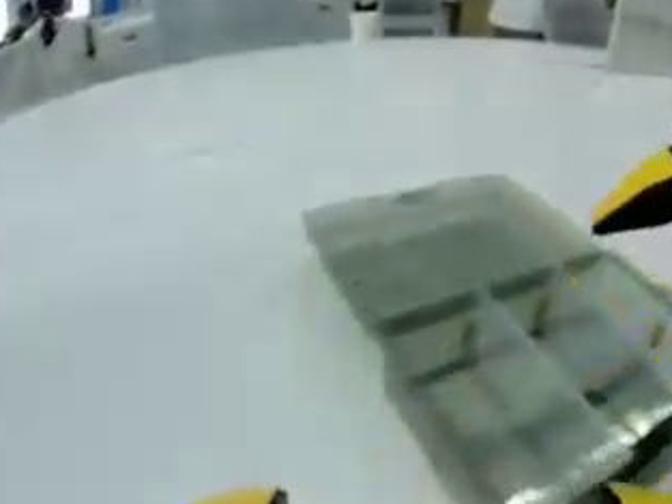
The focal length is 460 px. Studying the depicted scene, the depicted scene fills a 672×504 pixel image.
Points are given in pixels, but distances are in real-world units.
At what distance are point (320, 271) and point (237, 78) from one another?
2.023ft

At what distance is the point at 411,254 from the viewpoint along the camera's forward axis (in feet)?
0.926

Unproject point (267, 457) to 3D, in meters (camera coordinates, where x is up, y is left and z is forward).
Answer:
(-0.098, 0.037, 0.206)

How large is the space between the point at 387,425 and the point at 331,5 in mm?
2937

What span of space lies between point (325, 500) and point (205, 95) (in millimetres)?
697

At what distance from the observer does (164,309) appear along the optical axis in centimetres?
30.0

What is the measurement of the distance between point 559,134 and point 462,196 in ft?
1.015

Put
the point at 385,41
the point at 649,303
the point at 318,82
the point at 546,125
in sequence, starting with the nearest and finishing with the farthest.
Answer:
1. the point at 649,303
2. the point at 546,125
3. the point at 318,82
4. the point at 385,41

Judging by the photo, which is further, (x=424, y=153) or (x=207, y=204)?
(x=424, y=153)

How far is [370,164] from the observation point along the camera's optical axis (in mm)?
462

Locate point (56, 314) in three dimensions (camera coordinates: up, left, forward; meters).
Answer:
(-0.040, 0.220, 0.304)

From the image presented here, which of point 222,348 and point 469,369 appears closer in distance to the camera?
point 469,369

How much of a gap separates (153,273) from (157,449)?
0.509 ft

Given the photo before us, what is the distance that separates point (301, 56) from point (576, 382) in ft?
3.038

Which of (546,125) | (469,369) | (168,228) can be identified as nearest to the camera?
(469,369)

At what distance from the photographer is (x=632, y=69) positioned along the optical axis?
3.196ft

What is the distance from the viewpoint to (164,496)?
190mm

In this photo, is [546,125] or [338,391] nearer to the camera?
[338,391]

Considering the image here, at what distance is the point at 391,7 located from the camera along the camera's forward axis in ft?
9.225

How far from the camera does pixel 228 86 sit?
0.757m

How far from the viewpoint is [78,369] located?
259 millimetres

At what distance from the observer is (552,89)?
74.0cm

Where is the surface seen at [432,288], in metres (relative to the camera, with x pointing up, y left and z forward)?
(-0.020, -0.054, 0.250)
